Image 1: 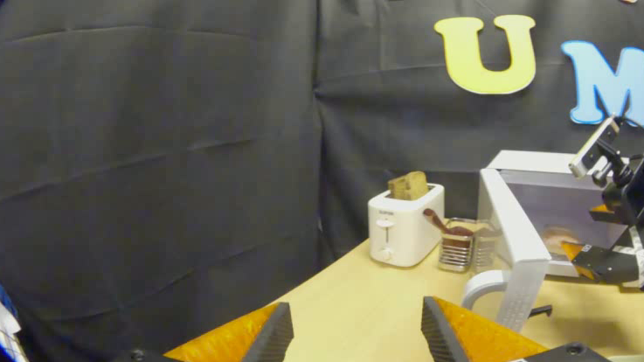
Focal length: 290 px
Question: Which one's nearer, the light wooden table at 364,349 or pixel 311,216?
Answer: The light wooden table at 364,349.

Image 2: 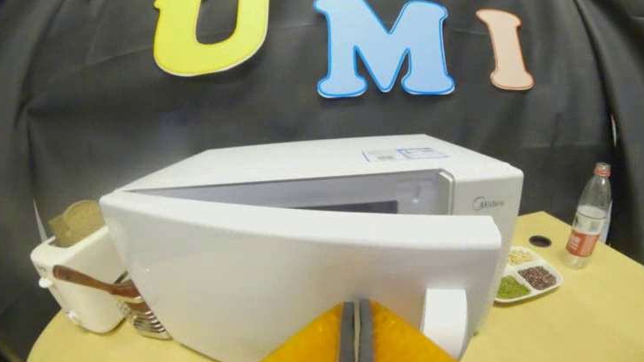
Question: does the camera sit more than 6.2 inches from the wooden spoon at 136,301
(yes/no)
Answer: Yes.

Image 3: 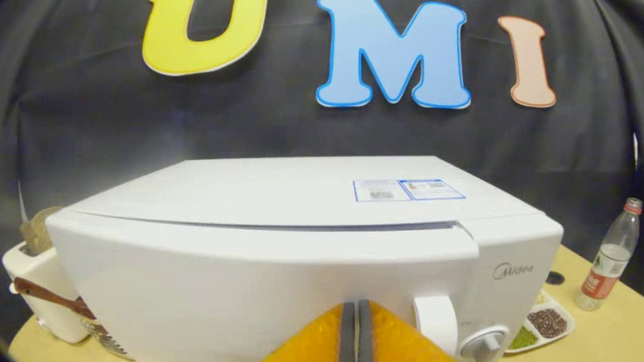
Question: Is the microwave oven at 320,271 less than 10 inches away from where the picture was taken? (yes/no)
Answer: Yes.

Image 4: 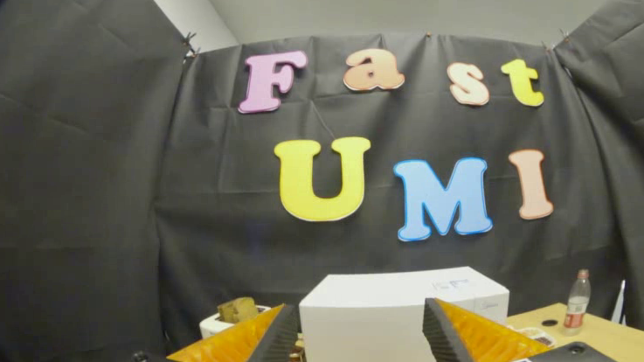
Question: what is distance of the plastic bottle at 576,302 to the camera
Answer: 17.3 inches.

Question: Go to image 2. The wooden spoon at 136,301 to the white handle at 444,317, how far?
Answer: 15.9 inches.

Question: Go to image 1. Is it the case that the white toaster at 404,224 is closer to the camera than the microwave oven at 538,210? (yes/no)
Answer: No.

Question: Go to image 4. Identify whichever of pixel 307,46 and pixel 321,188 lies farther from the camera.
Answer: Pixel 307,46.

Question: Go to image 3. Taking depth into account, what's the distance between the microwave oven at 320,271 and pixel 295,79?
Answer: 20.4 inches.

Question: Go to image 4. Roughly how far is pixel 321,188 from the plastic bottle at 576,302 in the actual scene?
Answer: 37.5 inches.

